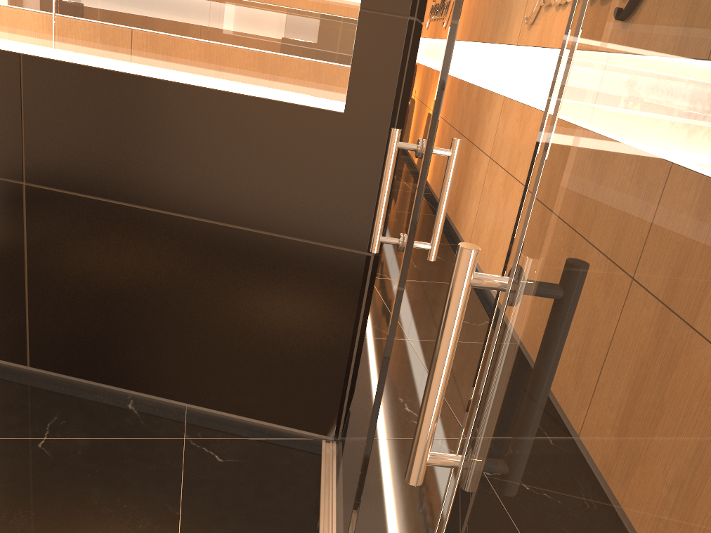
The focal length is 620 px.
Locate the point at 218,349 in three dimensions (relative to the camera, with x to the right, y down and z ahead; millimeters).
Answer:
(-597, 360, 2707)

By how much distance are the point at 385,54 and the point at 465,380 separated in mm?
2012

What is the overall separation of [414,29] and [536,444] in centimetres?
167

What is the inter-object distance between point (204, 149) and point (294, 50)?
0.52 meters

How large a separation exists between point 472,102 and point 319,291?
4.30 metres

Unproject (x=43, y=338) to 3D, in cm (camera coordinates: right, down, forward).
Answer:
(-142, 33, 283)

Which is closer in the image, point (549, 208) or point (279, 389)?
point (549, 208)

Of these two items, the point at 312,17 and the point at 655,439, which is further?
the point at 312,17

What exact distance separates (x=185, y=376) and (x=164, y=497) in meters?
0.58

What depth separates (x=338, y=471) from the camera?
2.33 meters

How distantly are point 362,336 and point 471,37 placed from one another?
5.43 m

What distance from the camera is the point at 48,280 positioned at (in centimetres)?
273

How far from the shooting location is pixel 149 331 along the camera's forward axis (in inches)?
108

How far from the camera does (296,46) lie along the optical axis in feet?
7.38

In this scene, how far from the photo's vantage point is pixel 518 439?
56cm

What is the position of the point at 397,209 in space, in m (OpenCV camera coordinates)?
(0.12, -0.16, 1.76)

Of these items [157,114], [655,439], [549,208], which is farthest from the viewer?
[157,114]

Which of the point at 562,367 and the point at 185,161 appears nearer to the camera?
the point at 562,367

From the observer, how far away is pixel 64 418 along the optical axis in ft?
8.79

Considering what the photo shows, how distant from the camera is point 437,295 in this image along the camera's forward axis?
15.4 feet

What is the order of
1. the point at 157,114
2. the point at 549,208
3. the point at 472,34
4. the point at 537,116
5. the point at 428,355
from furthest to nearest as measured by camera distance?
1. the point at 472,34
2. the point at 537,116
3. the point at 428,355
4. the point at 157,114
5. the point at 549,208

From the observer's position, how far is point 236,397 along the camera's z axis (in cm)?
277

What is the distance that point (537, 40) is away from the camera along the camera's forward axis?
451 centimetres
